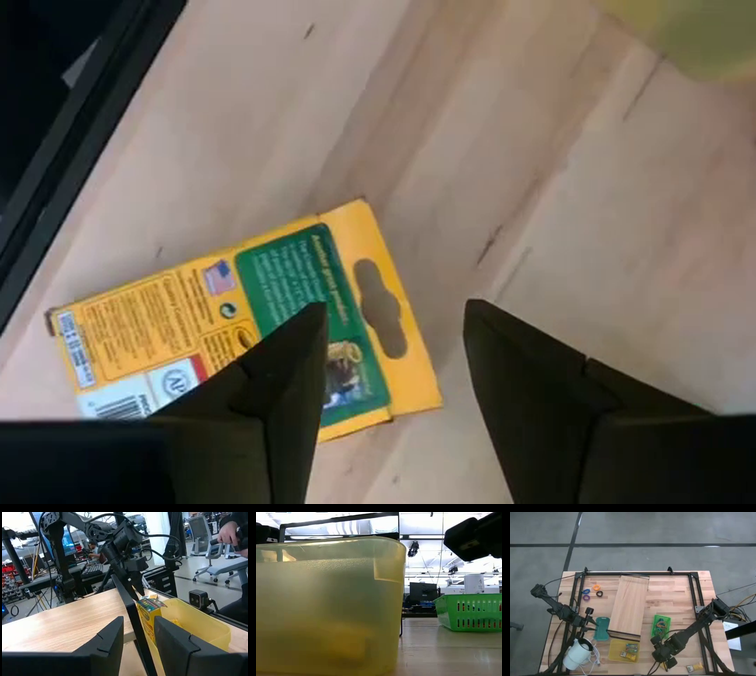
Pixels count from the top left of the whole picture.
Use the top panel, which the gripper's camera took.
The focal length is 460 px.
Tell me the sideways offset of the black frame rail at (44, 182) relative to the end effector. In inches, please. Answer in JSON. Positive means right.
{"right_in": -4.9}
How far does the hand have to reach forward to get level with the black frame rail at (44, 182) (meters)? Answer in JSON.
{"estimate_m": 0.062}
